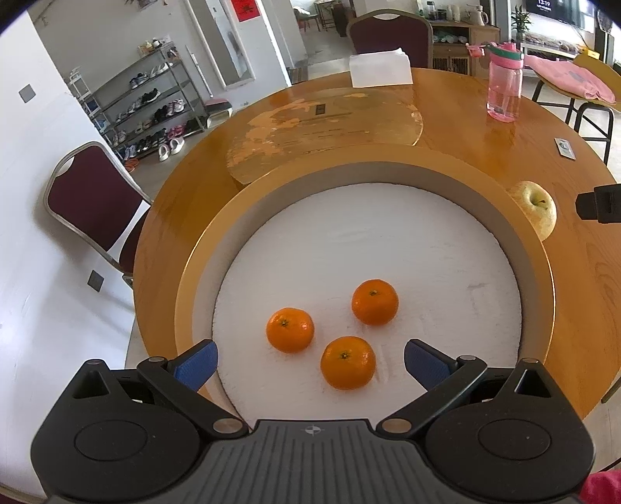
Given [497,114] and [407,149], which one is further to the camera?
[497,114]

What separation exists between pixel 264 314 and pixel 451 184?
0.266 metres

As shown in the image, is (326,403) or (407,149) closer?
(326,403)

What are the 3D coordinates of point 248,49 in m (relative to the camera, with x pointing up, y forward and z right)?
(2.164, 2.138, -0.643)

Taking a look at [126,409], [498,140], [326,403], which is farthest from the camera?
[498,140]

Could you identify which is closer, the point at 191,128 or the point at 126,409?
the point at 126,409

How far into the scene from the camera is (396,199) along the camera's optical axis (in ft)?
1.157

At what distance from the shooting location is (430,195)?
0.342 metres

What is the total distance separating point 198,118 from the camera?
8.427 ft

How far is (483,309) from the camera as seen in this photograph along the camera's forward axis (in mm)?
252

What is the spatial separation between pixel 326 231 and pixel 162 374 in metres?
0.290

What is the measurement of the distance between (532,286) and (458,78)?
2.245 feet

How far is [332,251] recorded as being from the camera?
334mm

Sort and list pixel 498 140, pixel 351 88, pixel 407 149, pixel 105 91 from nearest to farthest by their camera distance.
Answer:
pixel 407 149
pixel 498 140
pixel 351 88
pixel 105 91

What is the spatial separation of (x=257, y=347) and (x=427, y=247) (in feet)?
0.703

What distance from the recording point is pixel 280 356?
277mm

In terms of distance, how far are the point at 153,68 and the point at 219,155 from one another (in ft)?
8.854

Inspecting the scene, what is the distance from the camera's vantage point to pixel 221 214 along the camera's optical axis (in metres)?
0.317

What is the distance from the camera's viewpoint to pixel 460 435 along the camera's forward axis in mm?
51

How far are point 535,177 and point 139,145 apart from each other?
372.3cm

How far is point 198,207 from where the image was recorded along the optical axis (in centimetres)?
47.7

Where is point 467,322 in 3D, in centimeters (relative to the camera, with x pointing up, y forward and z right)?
(-5.0, 25.1, 14.9)

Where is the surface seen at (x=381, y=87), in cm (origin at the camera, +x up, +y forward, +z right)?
(46.5, 60.7, 16.9)
